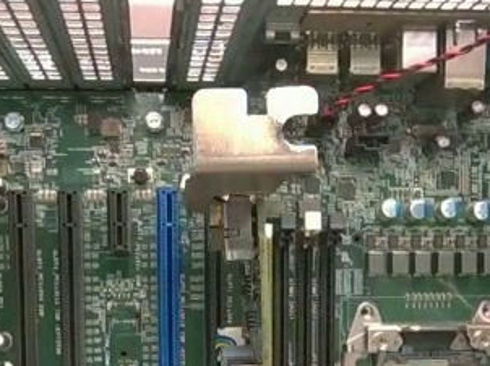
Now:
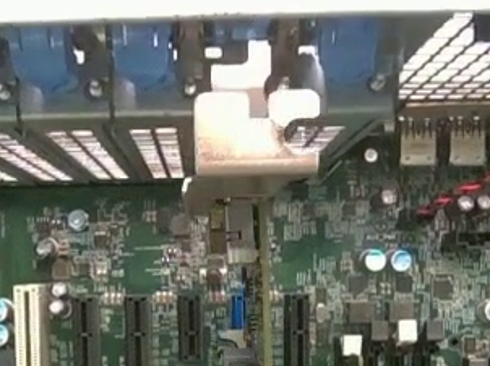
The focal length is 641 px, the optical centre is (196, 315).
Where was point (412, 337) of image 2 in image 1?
[317, 227]
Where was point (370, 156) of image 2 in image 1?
[281, 65]
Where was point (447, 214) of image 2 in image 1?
[349, 123]
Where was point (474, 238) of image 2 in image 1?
[371, 141]
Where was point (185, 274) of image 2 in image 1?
[114, 173]
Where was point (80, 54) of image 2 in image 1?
out of view
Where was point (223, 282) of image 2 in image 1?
[149, 181]
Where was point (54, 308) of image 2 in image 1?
out of view
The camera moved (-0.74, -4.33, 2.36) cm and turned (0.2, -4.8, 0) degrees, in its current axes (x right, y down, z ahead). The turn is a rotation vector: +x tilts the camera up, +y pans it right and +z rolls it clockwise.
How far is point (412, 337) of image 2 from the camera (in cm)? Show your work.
In image 1: (317, 227)
Lens distortion: small
Without the rotation = (317, 227) rotated by (-0.2, 4.8, 0) degrees = (374, 228)
Disparity in y = 228 - 337 = -109 px
Pixels from centre = 228 - 315 = -87 px
Depth = (focal length · move down - pixels from centre · move ahead) / disparity = (641 · (-4.33) - (-87) · 2.36) / (-109) = (-2775.53 - (-205.32)) / (-109) = -2570.21 / (-109) = 23.6 cm
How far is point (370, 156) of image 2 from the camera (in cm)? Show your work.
In image 1: (281, 65)
Lens distortion: small
Without the rotation = (281, 65) rotated by (-0.2, 4.8, 0) degrees = (336, 64)
Disparity in y = 64 - 156 = -92 px
Pixels from centre = 64 - 315 = -251 px
Depth = (focal length · move down - pixels from centre · move ahead) / disparity = (641 · (-4.33) - (-251) · 2.36) / (-92) = (-2775.53 - (-592.36)) / (-92) = -2183.17 / (-92) = 23.7 cm
